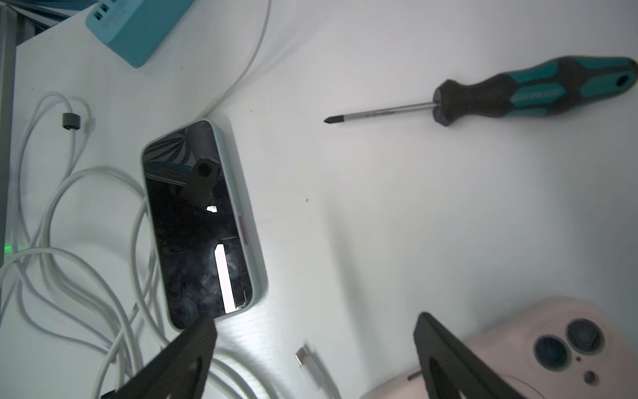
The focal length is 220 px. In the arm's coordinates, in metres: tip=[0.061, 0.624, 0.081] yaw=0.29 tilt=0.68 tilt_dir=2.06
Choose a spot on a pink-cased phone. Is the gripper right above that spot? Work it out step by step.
Pink-cased phone: pixel (557, 351)
Spot straight below the gripper: (329, 292)
Gap right in the image ≈ 0.126 m
Gap up in the image ≈ -0.021 m
Image right, in the arm's axes = (cos(yaw), sin(yaw)) = (cos(0.29), sin(0.29)) = (0.958, 0.286)
Image up, in the arm's axes = (-sin(yaw), cos(yaw)) = (-0.286, 0.958)
Move = gap right × image right + gap up × image up = 0.126 × (0.958, 0.286) + (-0.021) × (-0.286, 0.958) = (0.127, 0.016) m
Target = tip + move = (0.061, 0.624) + (0.127, 0.016) = (0.188, 0.640) m
Distance to move = √(0.127² + 0.016²) = 0.128 m
Lined up (within 0.02 m)? 0.128 ≥ 0.02, so no
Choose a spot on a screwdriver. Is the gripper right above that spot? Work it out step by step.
Screwdriver: pixel (572, 80)
Spot straight below the gripper: (329, 292)
Gap right in the image ≈ 0.140 m
Gap up in the image ≈ 0.116 m
Image right, in the arm's axes = (cos(yaw), sin(yaw)) = (cos(0.29), sin(0.29)) = (0.958, 0.286)
Image up, in the arm's axes = (-sin(yaw), cos(yaw)) = (-0.286, 0.958)
Move = gap right × image right + gap up × image up = 0.140 × (0.958, 0.286) + 0.116 × (-0.286, 0.958) = (0.101, 0.151) m
Target = tip + move = (0.061, 0.624) + (0.101, 0.151) = (0.162, 0.775) m
Distance to move = √(0.101² + 0.151²) = 0.182 m
Lined up (within 0.02 m)? 0.182 ≥ 0.02, so no
